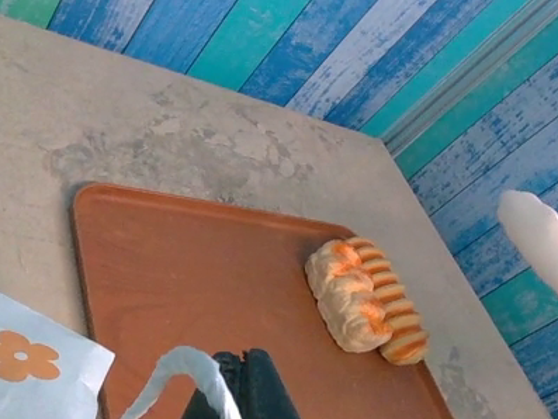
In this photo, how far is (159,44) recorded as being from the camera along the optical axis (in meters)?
0.65

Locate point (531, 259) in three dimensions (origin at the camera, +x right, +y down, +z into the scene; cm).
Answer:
(17.2, 3.4, 39.0)

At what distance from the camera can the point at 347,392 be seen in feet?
1.67

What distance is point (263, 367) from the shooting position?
3.34 inches

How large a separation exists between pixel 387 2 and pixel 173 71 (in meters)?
0.31

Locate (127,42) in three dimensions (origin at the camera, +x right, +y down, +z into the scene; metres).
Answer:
(-0.179, -0.197, 0.629)

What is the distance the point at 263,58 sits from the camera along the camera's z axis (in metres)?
0.74

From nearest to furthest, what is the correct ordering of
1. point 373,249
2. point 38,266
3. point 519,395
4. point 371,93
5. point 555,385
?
point 38,266 < point 373,249 < point 519,395 < point 555,385 < point 371,93

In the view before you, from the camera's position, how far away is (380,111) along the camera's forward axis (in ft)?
3.12

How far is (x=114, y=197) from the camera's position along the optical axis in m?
0.46

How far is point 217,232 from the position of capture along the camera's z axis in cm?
52.5

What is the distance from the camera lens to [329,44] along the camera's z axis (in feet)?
2.54

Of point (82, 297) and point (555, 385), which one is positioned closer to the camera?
point (82, 297)

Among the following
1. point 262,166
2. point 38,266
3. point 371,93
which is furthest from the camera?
point 371,93

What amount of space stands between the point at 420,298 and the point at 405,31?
0.39m

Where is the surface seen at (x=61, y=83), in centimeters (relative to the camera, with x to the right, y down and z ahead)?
(-21.0, -12.1, 51.0)

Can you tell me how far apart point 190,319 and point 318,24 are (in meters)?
0.47

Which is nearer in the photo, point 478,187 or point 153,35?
point 153,35

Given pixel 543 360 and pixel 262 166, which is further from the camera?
pixel 543 360

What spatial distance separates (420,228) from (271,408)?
0.81m

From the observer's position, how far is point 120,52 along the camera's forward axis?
636 millimetres

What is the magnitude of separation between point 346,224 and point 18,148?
0.41 meters

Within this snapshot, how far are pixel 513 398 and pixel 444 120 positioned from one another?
1.536 feet
